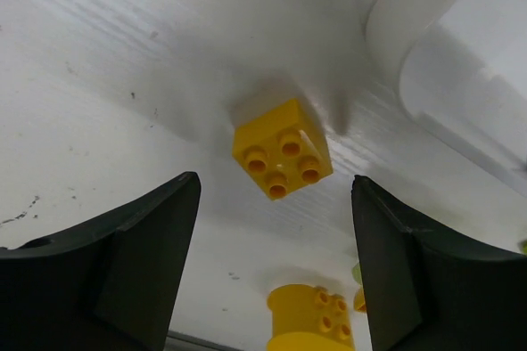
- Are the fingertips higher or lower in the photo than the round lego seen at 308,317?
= Higher
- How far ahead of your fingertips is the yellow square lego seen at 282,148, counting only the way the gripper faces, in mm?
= 5
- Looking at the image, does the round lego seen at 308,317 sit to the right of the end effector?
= Yes
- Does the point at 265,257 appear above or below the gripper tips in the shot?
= Below
